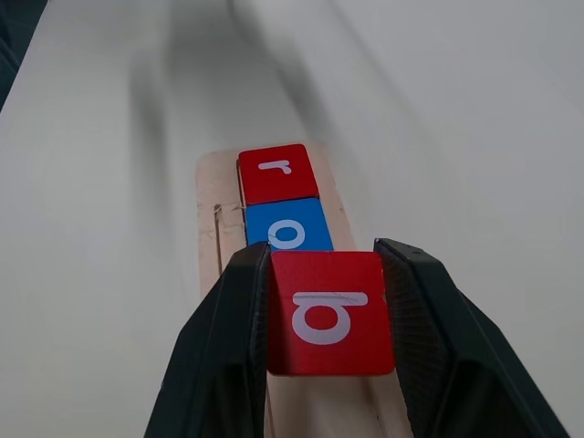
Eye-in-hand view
Measured from the camera, the surface at [391, 203] is 6.3 in away.
The estimated depth of the surface at [155, 77] from the camera is 8.4 in.
Between the surface at [164, 53] and the surface at [448, 169], the object deeper in the scene is the surface at [164, 53].
